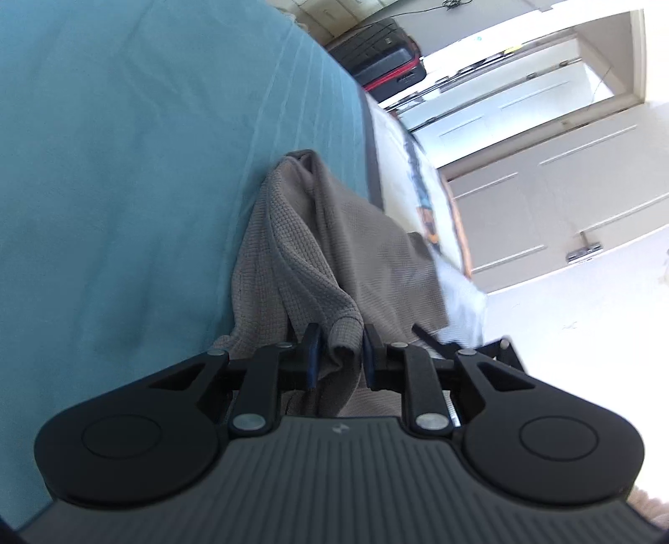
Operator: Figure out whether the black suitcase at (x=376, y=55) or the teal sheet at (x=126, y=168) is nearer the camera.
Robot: The teal sheet
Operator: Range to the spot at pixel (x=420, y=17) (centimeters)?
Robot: 122.4 cm
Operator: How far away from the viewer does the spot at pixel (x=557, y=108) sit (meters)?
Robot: 2.055 m
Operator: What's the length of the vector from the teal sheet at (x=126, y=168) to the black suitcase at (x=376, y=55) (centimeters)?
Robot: 114.9 cm
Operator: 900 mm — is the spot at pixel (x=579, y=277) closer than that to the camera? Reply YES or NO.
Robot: NO
